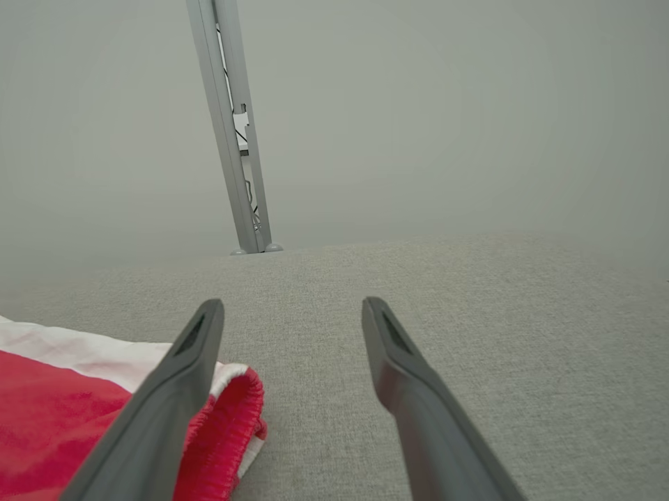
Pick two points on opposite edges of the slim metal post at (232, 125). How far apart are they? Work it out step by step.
Actual size: about 7.1 cm
Edges: (213, 129), (254, 121)
Size in pixels = sqrt((254 - 213)^2 + (129 - 121)^2) = 42 px
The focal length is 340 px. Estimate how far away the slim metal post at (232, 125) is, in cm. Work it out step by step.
Distance = focal length * actual size / size in pixels = 340 * 7.1 / 42 = 57.5 cm
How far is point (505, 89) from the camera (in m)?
0.561
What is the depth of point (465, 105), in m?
0.574
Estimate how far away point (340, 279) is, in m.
0.319
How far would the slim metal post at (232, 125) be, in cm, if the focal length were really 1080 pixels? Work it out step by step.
Distance = focal length * actual size / size in pixels = 1080 * 7.1 / 42 = 182.6 cm
